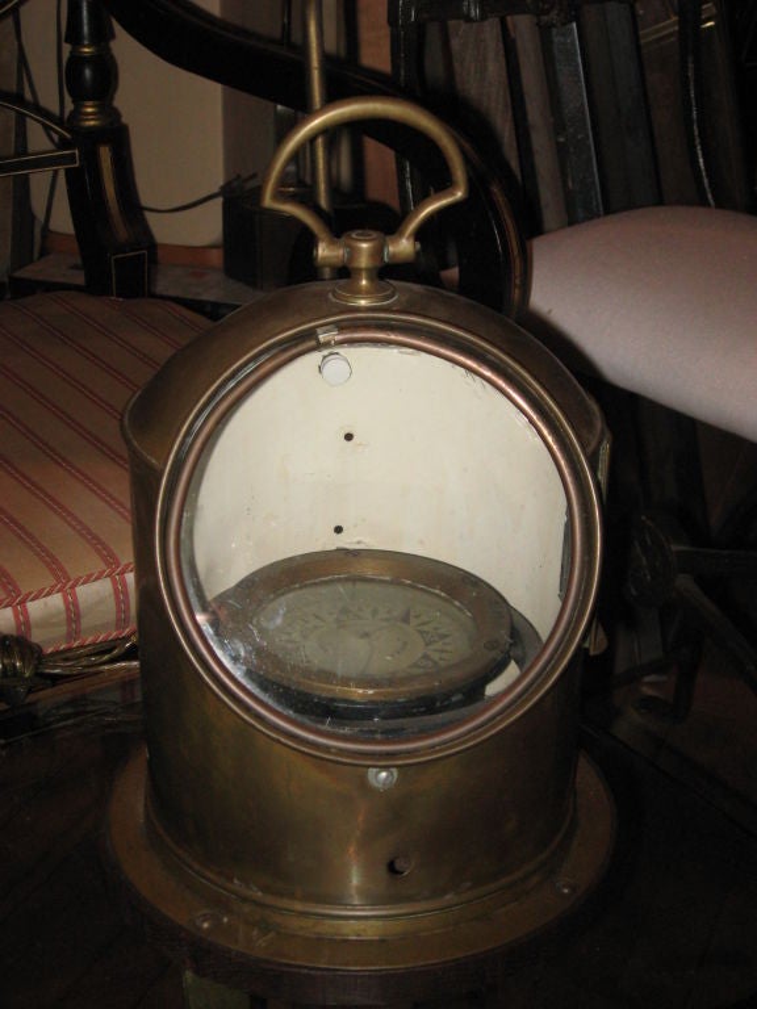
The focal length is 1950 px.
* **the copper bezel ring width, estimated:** 6.7 inches
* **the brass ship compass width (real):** 7.1 inches
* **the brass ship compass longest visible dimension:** 14.3 inches
